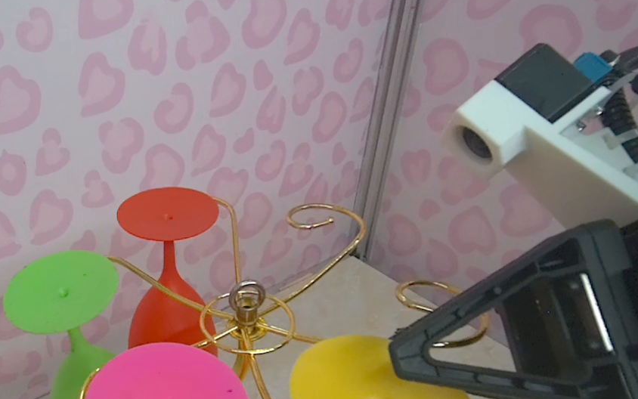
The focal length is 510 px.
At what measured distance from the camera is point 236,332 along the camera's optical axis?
307mm

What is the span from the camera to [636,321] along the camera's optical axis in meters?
0.225

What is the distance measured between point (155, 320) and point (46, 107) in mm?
282

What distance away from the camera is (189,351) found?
24.4 centimetres

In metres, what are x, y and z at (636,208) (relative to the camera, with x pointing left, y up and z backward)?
(-0.116, -0.007, -0.251)

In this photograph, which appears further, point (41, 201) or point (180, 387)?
point (41, 201)

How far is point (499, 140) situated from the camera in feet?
0.866

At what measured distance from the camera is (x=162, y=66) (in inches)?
23.97

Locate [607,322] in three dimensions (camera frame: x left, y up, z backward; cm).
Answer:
(-9.9, -4.5, -22.5)

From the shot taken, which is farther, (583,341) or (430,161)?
(430,161)

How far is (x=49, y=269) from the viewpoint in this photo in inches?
11.96

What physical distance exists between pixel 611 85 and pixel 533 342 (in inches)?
4.18

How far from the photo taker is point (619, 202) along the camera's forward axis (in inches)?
10.02

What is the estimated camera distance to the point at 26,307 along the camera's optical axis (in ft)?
0.898

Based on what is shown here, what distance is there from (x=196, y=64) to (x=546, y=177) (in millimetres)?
469

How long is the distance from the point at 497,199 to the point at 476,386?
661mm

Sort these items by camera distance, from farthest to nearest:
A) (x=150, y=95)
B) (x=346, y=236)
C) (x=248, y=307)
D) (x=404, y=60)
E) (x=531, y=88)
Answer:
(x=346, y=236), (x=404, y=60), (x=150, y=95), (x=248, y=307), (x=531, y=88)

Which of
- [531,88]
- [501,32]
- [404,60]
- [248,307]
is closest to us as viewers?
[531,88]

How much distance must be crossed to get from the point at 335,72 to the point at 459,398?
64.0 centimetres

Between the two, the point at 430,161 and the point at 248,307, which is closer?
the point at 248,307

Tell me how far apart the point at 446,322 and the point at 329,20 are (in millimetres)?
615

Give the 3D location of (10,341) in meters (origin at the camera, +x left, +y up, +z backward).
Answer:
(0.385, -0.163, -0.553)

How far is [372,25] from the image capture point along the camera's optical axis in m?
0.849
